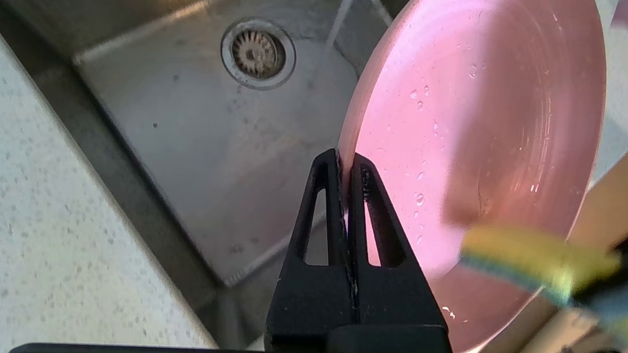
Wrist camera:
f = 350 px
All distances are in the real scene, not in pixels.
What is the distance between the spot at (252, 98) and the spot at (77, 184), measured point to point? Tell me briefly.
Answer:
Roughly 32.1 cm in a straight line.
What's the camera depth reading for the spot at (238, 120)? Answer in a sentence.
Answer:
I'd estimate 52.5 cm.
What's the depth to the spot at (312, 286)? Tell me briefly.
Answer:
8.0 cm from the camera.
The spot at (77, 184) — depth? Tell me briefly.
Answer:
Close to 25.5 cm.
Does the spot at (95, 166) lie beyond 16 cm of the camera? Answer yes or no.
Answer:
yes
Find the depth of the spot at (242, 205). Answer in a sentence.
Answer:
It's roughly 50.3 cm from the lens.
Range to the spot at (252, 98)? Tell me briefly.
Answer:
About 53.8 cm from the camera.
